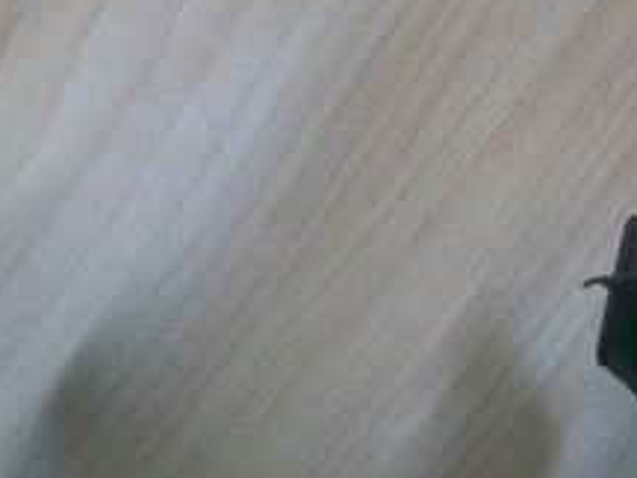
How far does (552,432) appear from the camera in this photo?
10.9 centimetres

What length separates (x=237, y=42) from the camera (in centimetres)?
13.3

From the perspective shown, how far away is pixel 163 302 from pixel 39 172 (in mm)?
37

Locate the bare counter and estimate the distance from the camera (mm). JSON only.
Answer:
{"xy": [252, 190], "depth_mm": 121}

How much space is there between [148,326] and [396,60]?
7.3 cm

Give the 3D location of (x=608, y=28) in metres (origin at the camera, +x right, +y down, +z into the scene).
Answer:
(0.059, -0.043, 0.140)

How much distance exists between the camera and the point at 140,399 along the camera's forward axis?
0.105 metres

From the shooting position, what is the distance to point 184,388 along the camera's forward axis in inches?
4.20

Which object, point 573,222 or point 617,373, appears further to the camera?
point 573,222

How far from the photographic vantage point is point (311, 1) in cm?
13.8

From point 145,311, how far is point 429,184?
5.8 centimetres

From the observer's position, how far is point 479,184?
0.410 feet

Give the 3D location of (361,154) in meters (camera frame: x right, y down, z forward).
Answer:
(0.008, -0.016, 0.126)

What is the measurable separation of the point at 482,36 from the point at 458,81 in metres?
0.012

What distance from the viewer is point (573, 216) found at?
0.124 meters

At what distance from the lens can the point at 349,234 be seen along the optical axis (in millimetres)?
119

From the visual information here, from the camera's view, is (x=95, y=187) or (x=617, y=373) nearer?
(x=617, y=373)
